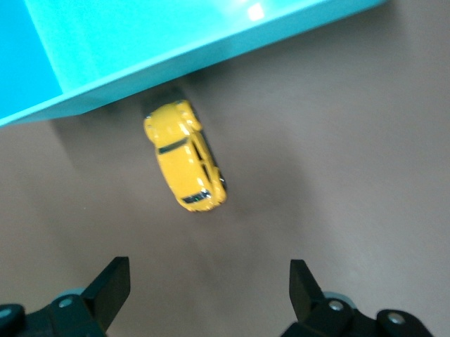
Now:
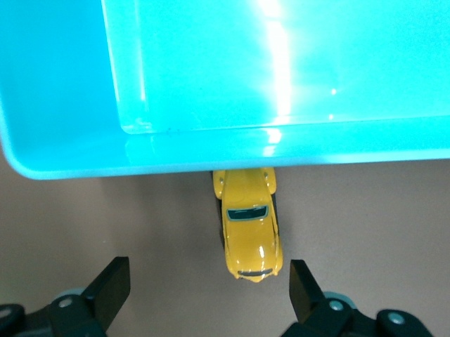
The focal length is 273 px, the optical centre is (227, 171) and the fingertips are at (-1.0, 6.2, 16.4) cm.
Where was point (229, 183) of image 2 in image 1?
[156, 126]
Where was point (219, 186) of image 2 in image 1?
[149, 132]
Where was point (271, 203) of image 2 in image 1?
[191, 134]
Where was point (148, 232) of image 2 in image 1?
[114, 192]
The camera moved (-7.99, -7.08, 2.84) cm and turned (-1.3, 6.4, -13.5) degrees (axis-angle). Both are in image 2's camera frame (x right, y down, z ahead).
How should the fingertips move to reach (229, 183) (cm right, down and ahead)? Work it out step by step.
In image 1: (156, 126)
Lens distortion: small
Without the rotation = (156, 126) rotated by (1.3, -6.4, 13.5) degrees = (136, 98)
Disparity in x = 136 - 229 = -93 px
Pixels from centre = 136 - 227 = -91 px
Depth = (focal length · move right - pixels from centre · move ahead) / disparity = (273 · (-7.99) - (-91) · 2.84) / (-93) = (-2181.27 - (-258.44)) / (-93) = -1922.83 / (-93) = 20.7 cm
Right of the camera = (x - centre x) · depth / focal length = (229 - 227) · 20.7 / 273 = 0.2 cm
Down from the camera = (y - centre y) · depth / focal length = (183 - 171) · 20.7 / 273 = 0.9 cm
Offset = (right, down, depth) - fingertips = (0.2, 0.9, 20.7) - (-1.0, 6.2, 16.4) = (1.2, -5.3, 4.3) cm
Between the fingers? no
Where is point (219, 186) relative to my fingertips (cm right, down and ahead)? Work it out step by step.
In image 1: (149, 132)
Lens distortion: small
Without the rotation = (149, 132) rotated by (1.3, -6.4, 13.5) degrees = (127, 103)
Disparity in x = 127 - 219 = -92 px
Pixels from centre = 127 - 227 = -100 px
Depth = (focal length · move right - pixels from centre · move ahead) / disparity = (273 · (-7.99) - (-100) · 2.84) / (-92) = (-2181.27 - (-284)) / (-92) = -1897.27 / (-92) = 20.6 cm
Right of the camera = (x - centre x) · depth / focal length = (219 - 227) · 20.6 / 273 = -0.6 cm
Down from the camera = (y - centre y) · depth / focal length = (186 - 171) · 20.6 / 273 = 1.1 cm
Offset = (right, down, depth) - fingertips = (-0.6, 1.1, 20.6) - (-1.0, 6.2, 16.4) = (0.4, -5.1, 4.2) cm
Between the fingers? no
